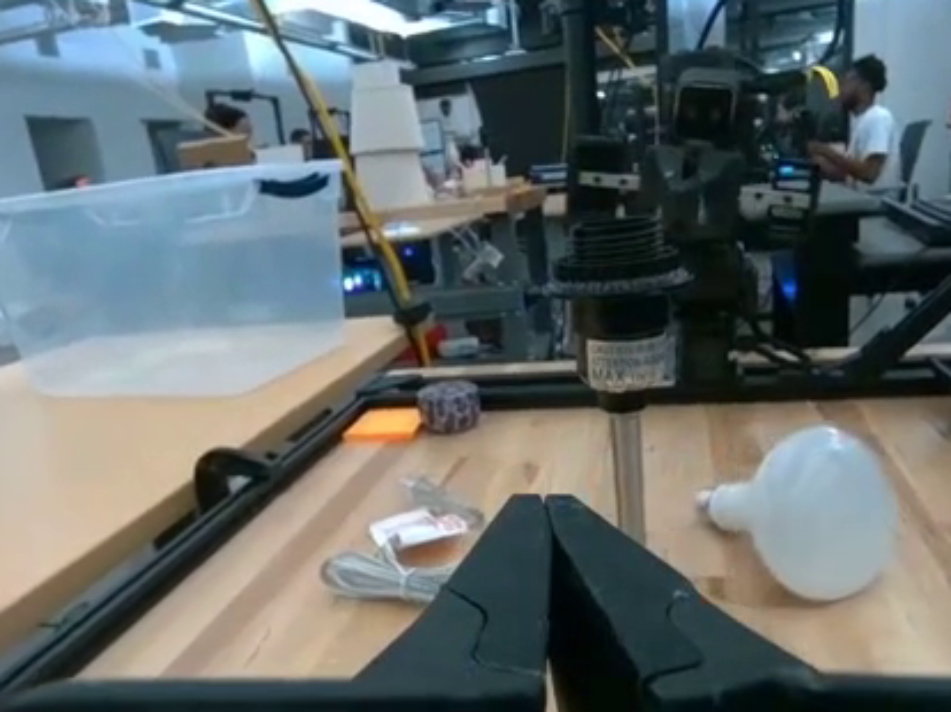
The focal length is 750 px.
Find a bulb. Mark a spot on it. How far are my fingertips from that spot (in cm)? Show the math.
Where the fingertips would meet: at (555, 529), depth: about 11.0 cm
Bulb: at (814, 508), depth: about 35.8 cm
Ahead = object depth - fingertip depth = 35.8 - 11.0 = 24.8 cm
Right of the fingertips: about 14.9 cm
Down from the fingertips: about 3.4 cm
Total distance = sqrt(ahead^2 + right^2 + down^2) = sqrt(24.8^2 + 14.9^2 + 3.4^2) = 29.1 cm
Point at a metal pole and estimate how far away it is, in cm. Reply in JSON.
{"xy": [625, 419], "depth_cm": 30.8}
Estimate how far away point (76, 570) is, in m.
0.455
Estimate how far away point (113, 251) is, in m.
0.837
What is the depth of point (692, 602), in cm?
7.1
